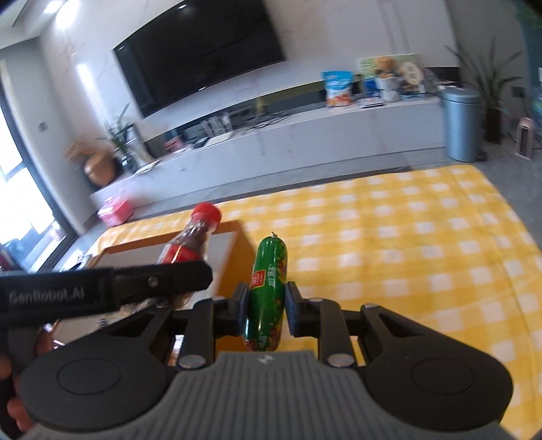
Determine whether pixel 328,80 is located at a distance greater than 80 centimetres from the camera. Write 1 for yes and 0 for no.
1
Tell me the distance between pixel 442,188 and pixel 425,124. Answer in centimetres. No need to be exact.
114
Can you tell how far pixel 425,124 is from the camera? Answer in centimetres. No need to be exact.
120
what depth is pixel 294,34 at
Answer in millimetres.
1250
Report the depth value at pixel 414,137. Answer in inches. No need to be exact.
50
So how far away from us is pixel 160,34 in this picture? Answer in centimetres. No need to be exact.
125
